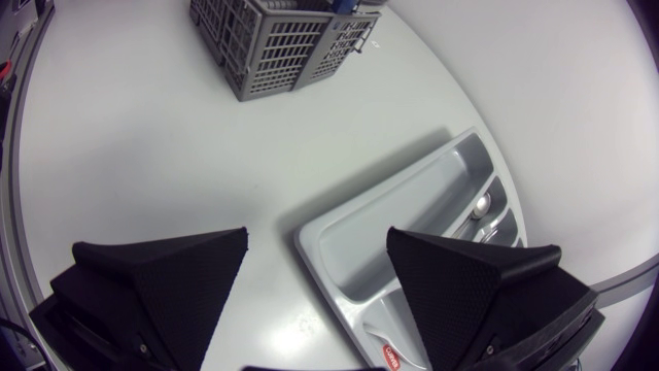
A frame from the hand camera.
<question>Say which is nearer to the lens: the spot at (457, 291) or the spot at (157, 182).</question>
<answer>The spot at (457, 291) is closest.</answer>
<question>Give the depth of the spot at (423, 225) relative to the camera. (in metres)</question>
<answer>Around 0.273 m.</answer>
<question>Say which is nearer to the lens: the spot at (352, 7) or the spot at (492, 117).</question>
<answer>Looks like the spot at (352, 7).</answer>
